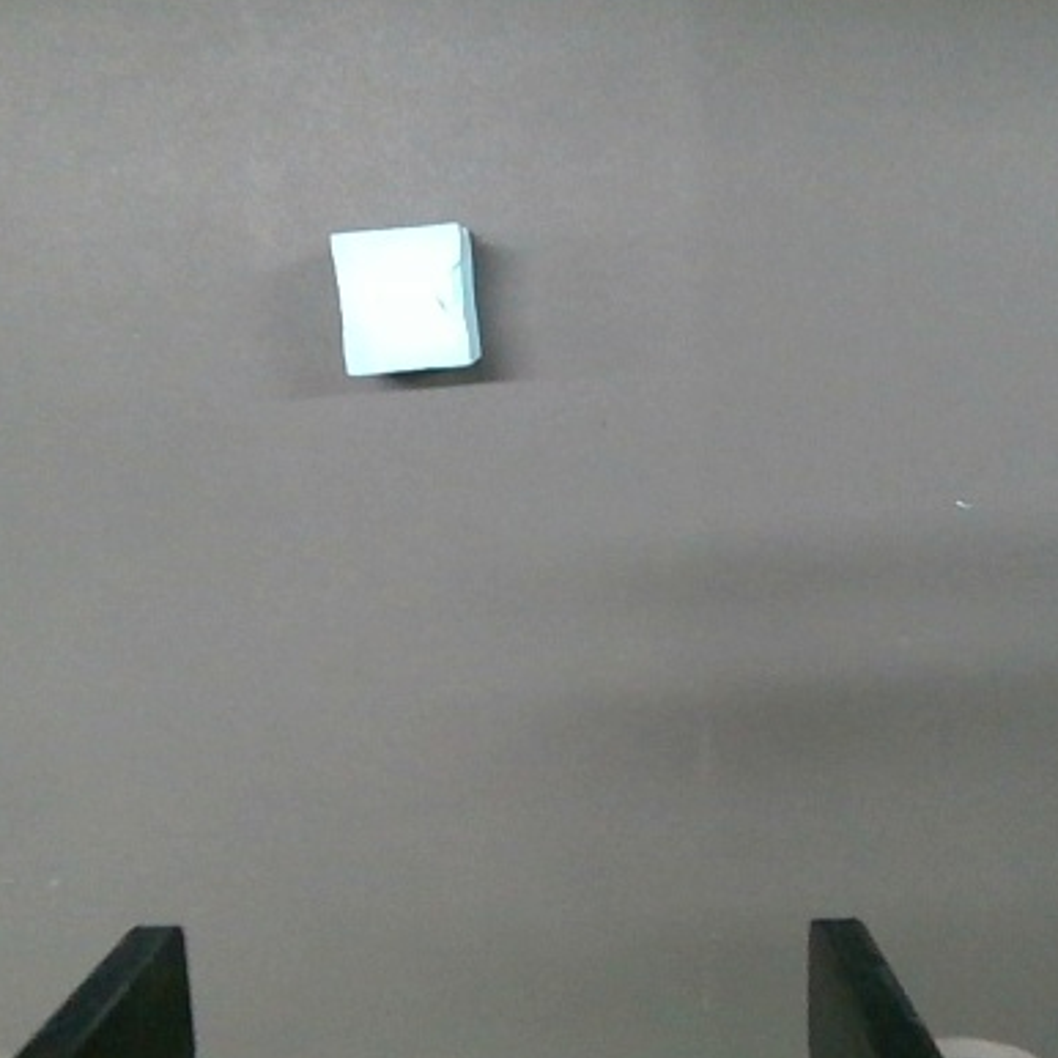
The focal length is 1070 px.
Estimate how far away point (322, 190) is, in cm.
51.9
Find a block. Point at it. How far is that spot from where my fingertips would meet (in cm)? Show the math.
Where the fingertips would meet: pixel (503, 991), depth ≈ 16.4 cm
Block: pixel (407, 289), depth ≈ 47.6 cm
Forward = object depth - fingertip depth = 47.6 - 16.4 = 31.2 cm
Right of the fingertips ≈ -6.3 cm
Down from the fingertips ≈ -19.7 cm
Distance = √(forward² + right² + down²) = √(31.2² + (-6.3)² + (-19.7)²) = 37.4 cm
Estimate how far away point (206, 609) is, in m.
0.573
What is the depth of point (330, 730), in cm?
59.2
